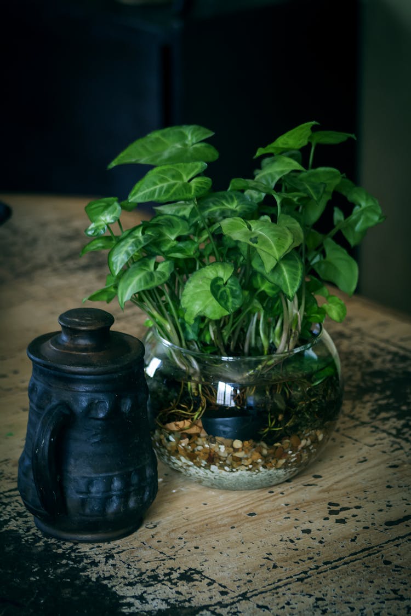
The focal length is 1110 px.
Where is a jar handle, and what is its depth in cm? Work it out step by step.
Location: (49, 459)
Edge pixels: (47, 512), (51, 408)
Span in pixels = sqrt((51 - 47)^2 + (512 - 408)^2) = 104 px
Real span: about 7.4 cm
Depth = focal length * real span / span in pixels = 1110 * 7.4 / 104 = 79.0 cm
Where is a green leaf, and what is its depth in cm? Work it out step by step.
Location: (169, 148)
Edge pixels: (110, 162), (212, 134)
Span in pixels = sqrt((212 - 110)^2 + (162 - 134)^2) = 106 px
Real span: about 8.5 cm
Depth = focal length * real span / span in pixels = 1110 * 8.5 / 106 = 89.0 cm
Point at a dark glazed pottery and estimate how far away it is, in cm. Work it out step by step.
Location: (88, 432)
Edge pixels: (86, 308), (88, 541)
Span in pixels = sqrt((88 - 86)^2 + (541 - 308)^2) = 233 px
Real span: about 16.9 cm
Depth = focal length * real span / span in pixels = 1110 * 16.9 / 233 = 80.5 cm
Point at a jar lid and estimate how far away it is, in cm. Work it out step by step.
Location: (86, 345)
Edge pixels: (28, 345), (143, 345)
Span in pixels = 143 - 28 = 115 px
Real span: about 8.3 cm
Depth = focal length * real span / span in pixels = 1110 * 8.3 / 115 = 80.1 cm
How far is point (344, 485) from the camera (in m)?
0.918
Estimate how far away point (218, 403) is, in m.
0.863
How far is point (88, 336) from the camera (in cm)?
81.1
